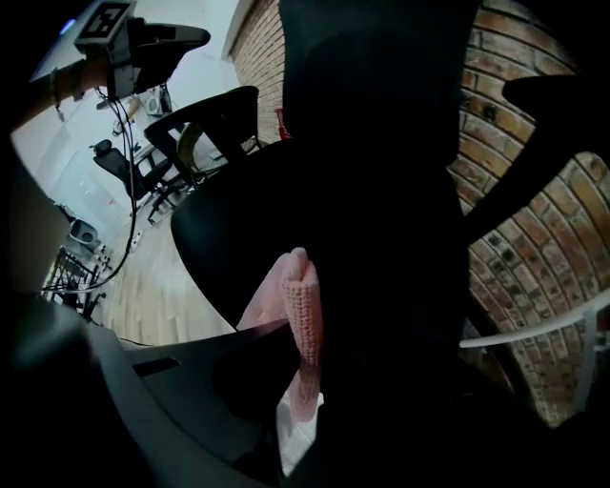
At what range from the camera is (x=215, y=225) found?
0.756 feet

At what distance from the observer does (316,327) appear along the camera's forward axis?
82 mm

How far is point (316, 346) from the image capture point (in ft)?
0.271

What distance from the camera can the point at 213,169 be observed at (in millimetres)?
620

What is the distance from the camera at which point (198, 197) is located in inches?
9.82

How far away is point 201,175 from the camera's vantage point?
0.661 metres

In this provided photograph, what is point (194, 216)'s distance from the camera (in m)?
0.231

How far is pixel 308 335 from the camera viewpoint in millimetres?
81

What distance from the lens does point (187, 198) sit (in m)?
0.249
